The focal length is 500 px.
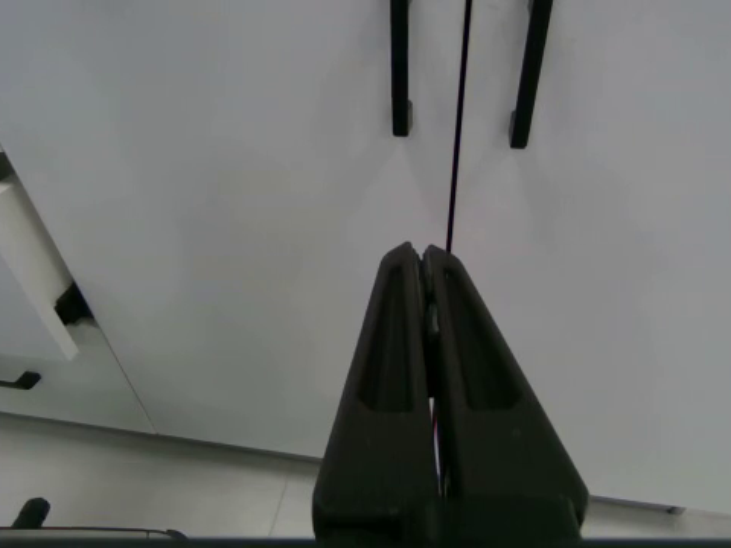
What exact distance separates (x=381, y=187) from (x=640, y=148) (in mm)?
182

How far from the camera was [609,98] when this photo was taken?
310 millimetres

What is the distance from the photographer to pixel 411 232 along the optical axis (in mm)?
410

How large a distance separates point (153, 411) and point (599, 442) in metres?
0.547

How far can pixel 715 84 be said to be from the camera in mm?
293

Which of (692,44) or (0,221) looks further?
(0,221)

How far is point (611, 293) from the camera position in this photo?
40.5 centimetres

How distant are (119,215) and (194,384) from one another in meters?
0.237

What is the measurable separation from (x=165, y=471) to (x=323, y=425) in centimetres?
30.9

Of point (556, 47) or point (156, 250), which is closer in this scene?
point (556, 47)

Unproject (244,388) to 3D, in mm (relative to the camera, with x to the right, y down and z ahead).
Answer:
(-140, 135, 592)

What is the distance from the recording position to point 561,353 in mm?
460

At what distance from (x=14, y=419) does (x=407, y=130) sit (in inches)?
33.76

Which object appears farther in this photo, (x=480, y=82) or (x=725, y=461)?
(x=725, y=461)

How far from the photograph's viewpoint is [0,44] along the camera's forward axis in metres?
0.374

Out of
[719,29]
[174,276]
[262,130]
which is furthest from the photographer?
[174,276]

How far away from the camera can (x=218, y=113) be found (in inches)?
14.71

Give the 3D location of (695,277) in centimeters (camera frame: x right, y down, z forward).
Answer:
(25.9, 0.3, 38.2)

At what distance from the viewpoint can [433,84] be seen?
0.330 metres

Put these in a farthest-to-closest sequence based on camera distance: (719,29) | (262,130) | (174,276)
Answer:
(174,276), (262,130), (719,29)

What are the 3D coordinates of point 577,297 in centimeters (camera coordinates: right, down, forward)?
(17.9, 2.0, 41.5)

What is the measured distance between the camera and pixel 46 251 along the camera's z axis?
0.509 metres

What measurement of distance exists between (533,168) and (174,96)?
26.4 centimetres
